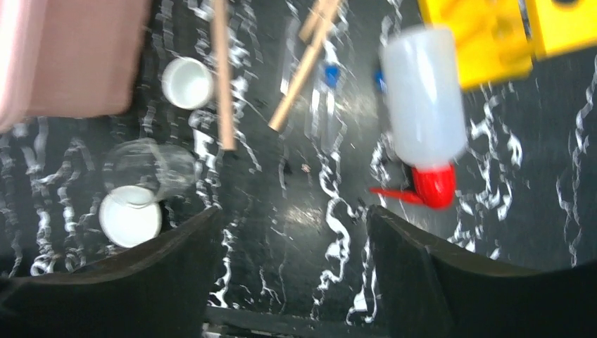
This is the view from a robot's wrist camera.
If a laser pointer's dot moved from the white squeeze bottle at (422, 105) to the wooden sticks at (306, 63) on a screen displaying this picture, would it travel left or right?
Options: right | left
left
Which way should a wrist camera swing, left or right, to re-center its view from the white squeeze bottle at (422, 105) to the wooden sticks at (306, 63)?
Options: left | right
left
